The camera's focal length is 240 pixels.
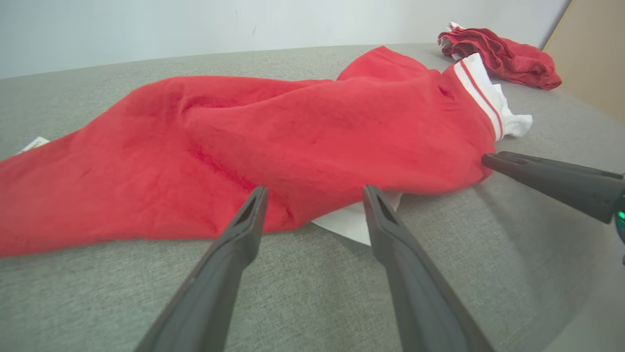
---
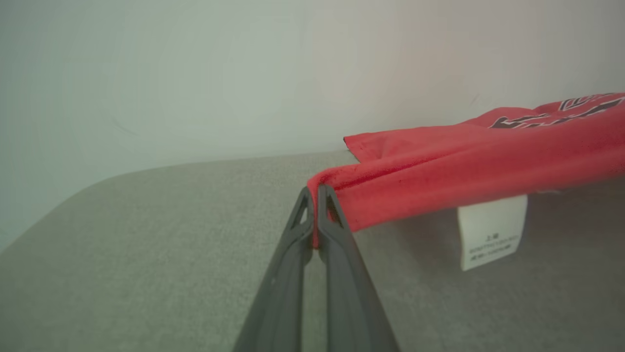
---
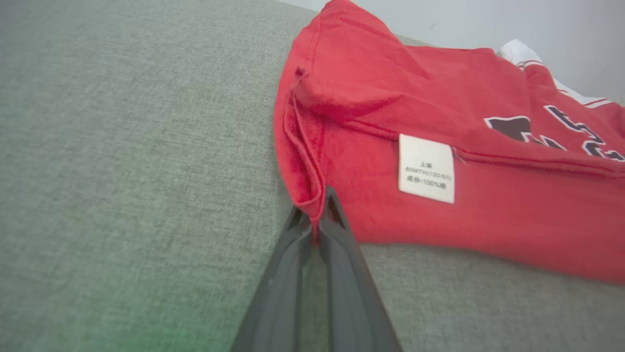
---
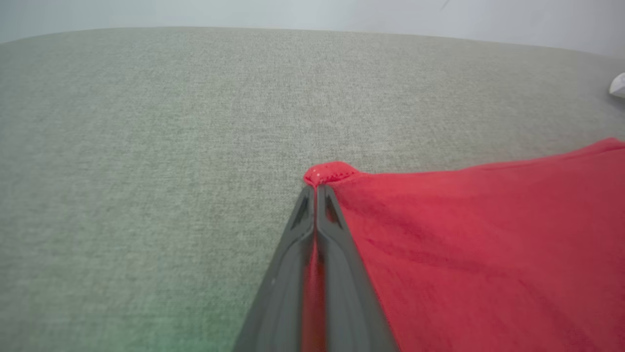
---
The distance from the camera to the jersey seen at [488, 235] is 9.9 centimetres.
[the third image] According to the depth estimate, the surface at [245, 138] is 11.5 centimetres from the camera.
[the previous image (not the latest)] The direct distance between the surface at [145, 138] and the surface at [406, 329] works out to 13.3 centimetres.
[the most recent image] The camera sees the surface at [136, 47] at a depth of 18.7 centimetres.
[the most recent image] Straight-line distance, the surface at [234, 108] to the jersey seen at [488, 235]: 14.4 centimetres.
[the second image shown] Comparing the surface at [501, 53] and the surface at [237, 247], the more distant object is the surface at [501, 53].
